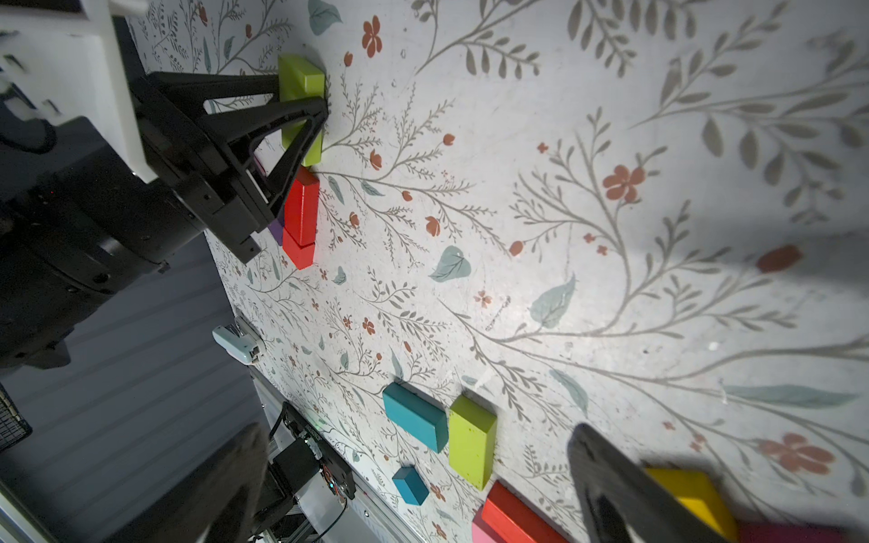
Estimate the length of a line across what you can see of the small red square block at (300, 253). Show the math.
Real size ~ 3.2 cm
Edges: (282, 245), (313, 259)
Size in the image = sqrt((313 - 282)**2 + (259 - 245)**2) = 34 px
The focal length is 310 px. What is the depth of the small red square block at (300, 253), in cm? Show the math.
Distance from the camera = focal length * real size / size in the image = 310 * 3.2 / 34 = 29.2 cm
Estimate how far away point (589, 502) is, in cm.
8.6
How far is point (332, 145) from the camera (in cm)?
21.9
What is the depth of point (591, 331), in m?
0.141
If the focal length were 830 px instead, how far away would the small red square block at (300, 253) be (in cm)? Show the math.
Distance from the camera = focal length * real size / size in the image = 830 * 3.2 / 34 = 78.1 cm
